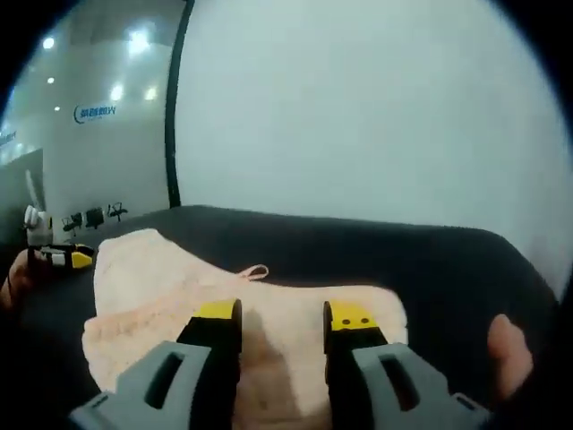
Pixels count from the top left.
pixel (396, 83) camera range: 27.7 cm
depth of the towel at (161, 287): 16.8 cm
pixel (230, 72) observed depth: 50.3 cm
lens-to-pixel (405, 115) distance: 29.2 cm
